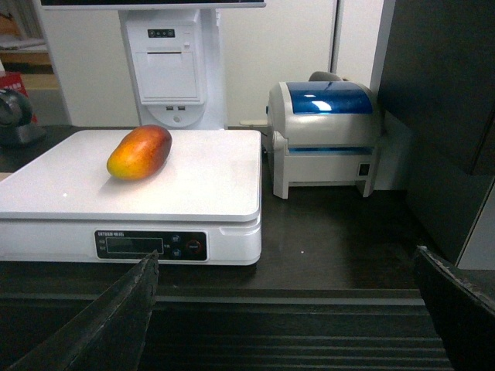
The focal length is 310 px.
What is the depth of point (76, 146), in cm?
52.5
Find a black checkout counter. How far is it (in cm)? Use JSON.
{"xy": [333, 239], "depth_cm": 45.0}
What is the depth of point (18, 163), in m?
0.680
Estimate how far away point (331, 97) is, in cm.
48.8
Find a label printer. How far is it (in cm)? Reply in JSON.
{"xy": [325, 135], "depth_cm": 48.4}
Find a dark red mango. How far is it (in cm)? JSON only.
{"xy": [139, 151], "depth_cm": 39.3}
